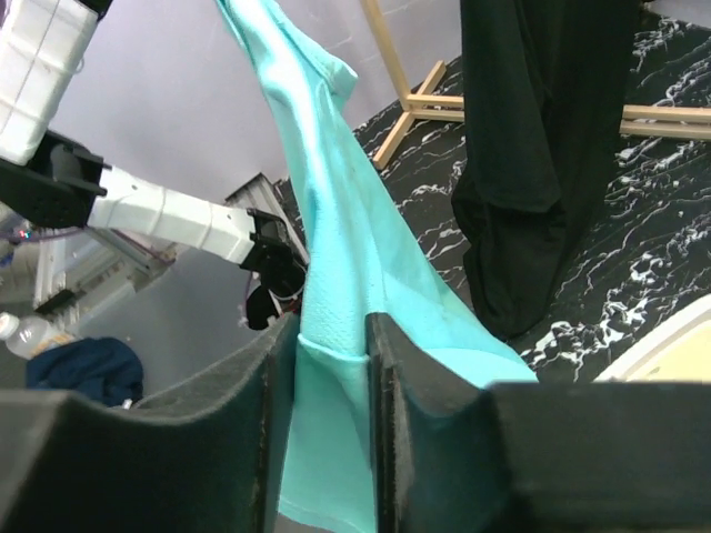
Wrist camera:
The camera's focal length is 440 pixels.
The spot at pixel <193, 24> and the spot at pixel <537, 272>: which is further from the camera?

the spot at pixel <193, 24>

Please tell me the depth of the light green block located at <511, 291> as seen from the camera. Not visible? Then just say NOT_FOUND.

NOT_FOUND

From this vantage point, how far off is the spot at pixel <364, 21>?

about 31 inches

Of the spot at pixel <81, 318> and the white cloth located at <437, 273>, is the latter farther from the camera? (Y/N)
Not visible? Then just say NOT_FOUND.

NOT_FOUND

